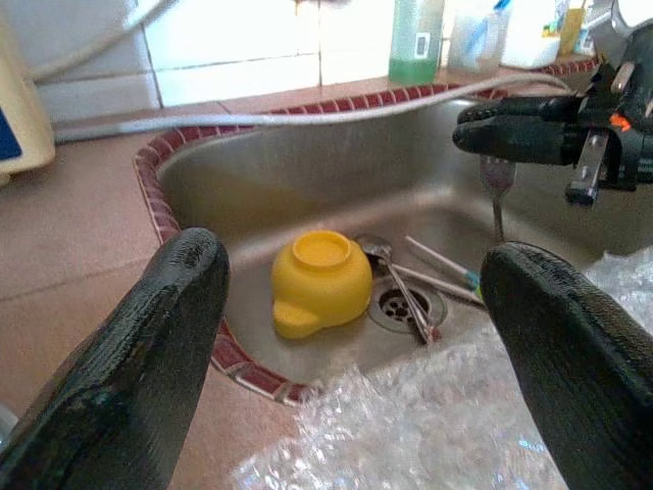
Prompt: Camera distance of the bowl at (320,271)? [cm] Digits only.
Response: 38.7

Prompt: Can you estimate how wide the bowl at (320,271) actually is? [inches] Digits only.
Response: 3.9

